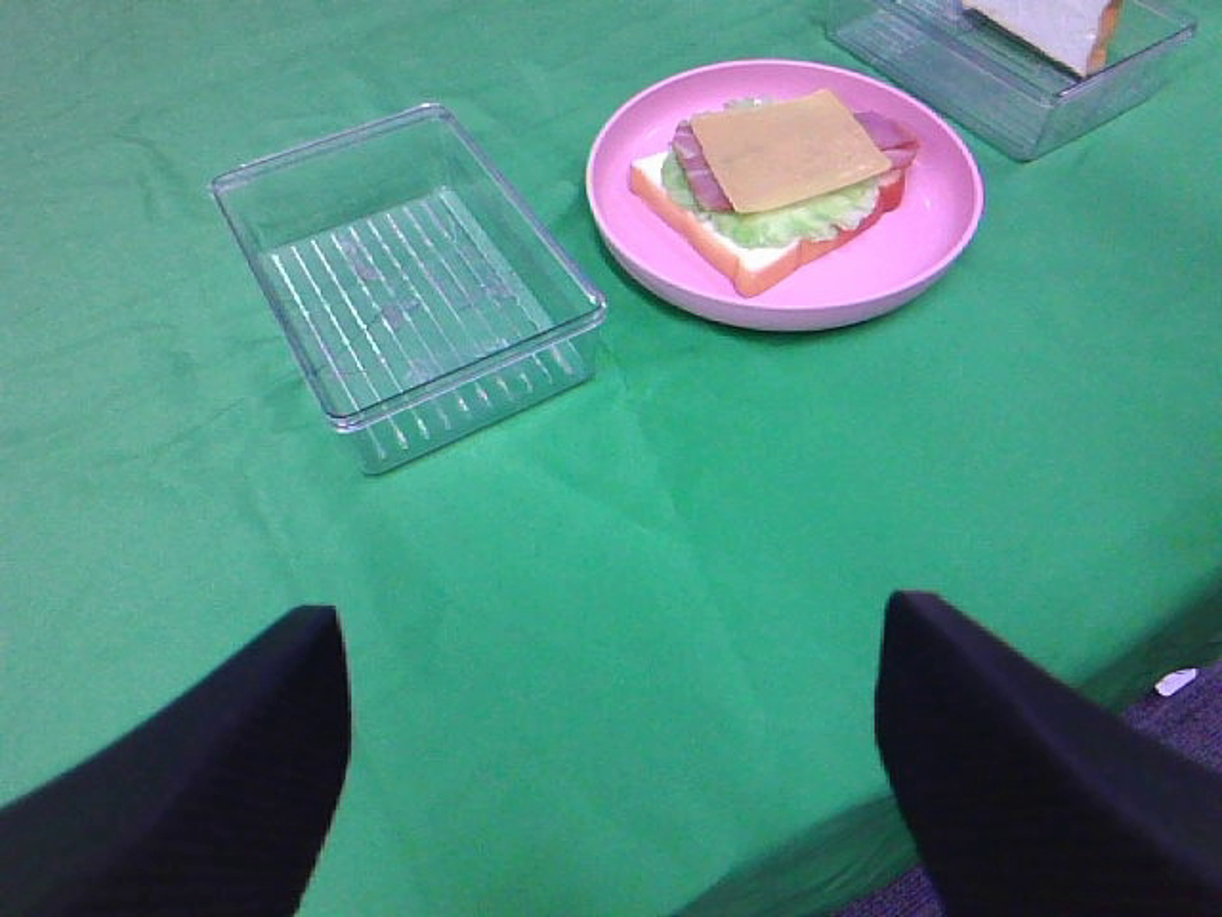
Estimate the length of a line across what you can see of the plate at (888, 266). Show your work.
True size ≈ 20.6 cm
Edge pixels: (589, 194), (982, 194)
Size in pixels = 982 − 589 = 393 px
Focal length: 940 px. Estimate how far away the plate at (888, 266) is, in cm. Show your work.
Distance = focal length × true size ÷ size in pixels = 940 × 20.6 ÷ 393 = 49.3 cm
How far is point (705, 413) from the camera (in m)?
0.449
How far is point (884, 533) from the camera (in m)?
0.407
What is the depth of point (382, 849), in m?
0.333
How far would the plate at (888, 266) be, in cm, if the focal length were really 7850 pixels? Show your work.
Distance = focal length × true size ÷ size in pixels = 7850 × 20.6 ÷ 393 = 411.5 cm
